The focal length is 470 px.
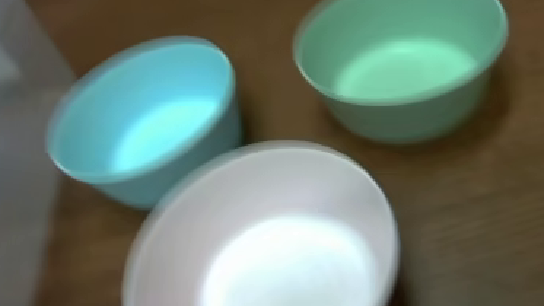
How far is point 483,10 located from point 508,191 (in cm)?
11.2

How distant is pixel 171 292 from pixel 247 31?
248mm

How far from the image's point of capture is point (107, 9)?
1.701ft

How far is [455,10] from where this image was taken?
293mm

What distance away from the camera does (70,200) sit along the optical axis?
0.336 metres

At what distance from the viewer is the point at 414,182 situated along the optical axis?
253 millimetres

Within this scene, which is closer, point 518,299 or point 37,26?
point 518,299

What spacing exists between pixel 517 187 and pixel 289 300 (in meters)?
0.129

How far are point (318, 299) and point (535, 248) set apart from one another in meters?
0.105

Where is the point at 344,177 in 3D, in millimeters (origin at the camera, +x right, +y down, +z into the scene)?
(35, 11, 220)

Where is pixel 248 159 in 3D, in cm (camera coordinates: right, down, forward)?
(-1.1, 0.4, 24.3)

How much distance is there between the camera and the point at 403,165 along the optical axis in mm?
263

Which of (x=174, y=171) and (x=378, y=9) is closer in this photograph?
(x=174, y=171)

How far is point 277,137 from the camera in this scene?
31.1 centimetres

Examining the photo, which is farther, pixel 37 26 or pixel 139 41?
pixel 139 41

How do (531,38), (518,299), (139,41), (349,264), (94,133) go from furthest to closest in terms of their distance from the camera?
1. (139,41)
2. (94,133)
3. (531,38)
4. (349,264)
5. (518,299)

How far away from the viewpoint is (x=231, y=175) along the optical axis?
9.66 inches

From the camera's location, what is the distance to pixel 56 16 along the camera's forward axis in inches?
21.50

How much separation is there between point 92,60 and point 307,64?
24.7 cm

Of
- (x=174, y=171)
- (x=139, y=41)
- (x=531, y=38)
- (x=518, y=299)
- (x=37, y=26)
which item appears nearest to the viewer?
(x=518, y=299)

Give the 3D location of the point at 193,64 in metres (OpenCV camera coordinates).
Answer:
(-0.053, -0.061, 0.339)

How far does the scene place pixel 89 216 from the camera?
31.8 centimetres
